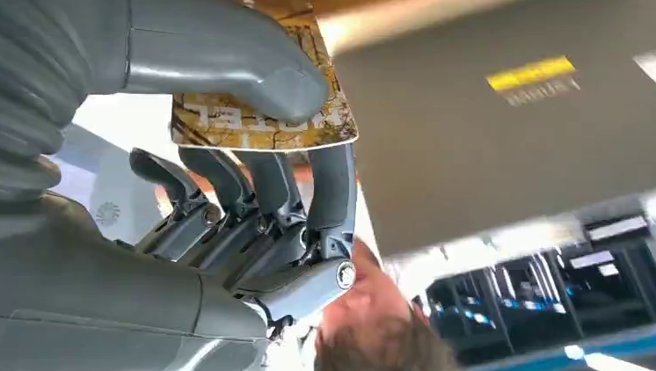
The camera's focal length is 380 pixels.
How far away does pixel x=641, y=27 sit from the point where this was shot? 0.328 m
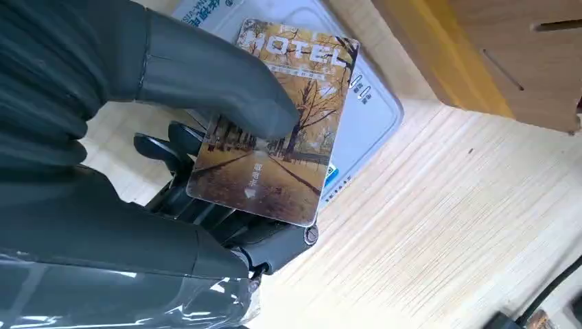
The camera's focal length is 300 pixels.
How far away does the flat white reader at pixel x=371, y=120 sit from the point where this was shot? 0.176 m
